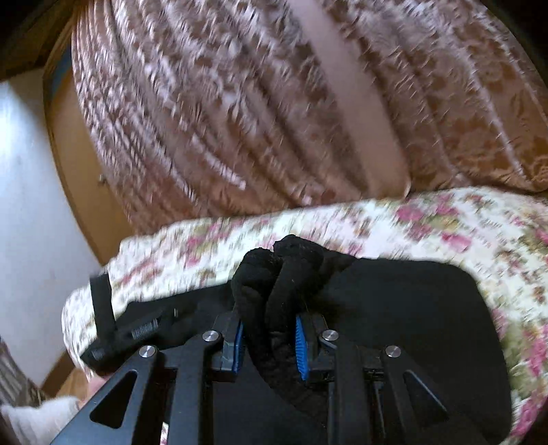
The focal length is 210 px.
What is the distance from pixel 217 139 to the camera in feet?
1.764

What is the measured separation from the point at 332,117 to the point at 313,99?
0.066m

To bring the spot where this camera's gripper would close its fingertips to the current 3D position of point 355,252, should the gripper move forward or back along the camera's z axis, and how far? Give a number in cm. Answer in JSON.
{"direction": "forward", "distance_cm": 21.5}

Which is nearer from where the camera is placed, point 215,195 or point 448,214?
point 448,214

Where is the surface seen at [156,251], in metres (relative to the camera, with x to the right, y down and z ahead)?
(-0.418, 0.045, 0.694)

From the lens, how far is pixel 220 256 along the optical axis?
19.52 inches

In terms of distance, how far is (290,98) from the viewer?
16.15 inches

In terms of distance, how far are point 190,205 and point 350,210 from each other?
552 mm

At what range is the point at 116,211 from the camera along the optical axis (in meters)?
0.951

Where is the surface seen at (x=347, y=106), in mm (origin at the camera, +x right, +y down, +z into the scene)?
(170, -290, 370)

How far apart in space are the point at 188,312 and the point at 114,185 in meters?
0.831

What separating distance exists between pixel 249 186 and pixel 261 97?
26.4cm

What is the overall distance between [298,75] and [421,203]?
0.410 meters

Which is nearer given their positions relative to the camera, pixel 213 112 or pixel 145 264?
pixel 213 112

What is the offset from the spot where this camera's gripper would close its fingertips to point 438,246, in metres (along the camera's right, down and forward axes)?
(0.285, -0.024, 0.146)

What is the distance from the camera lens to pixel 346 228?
0.421m

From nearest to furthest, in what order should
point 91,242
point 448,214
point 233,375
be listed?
1. point 233,375
2. point 448,214
3. point 91,242

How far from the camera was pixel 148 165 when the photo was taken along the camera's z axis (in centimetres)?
64.0

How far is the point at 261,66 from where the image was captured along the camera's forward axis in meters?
0.384

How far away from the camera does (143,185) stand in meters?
0.693

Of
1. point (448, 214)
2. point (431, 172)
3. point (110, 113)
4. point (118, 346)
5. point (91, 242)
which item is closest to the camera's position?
point (118, 346)

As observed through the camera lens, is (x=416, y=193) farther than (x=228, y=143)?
No

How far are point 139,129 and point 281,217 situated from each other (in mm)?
583

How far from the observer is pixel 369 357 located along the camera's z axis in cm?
6.6

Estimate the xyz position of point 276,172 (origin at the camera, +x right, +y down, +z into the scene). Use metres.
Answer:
(0.018, -0.188, 0.569)

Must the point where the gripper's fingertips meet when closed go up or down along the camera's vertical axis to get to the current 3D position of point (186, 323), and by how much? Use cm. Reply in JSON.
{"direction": "down", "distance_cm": 6.7}

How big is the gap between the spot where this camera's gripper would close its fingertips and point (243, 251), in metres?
0.346
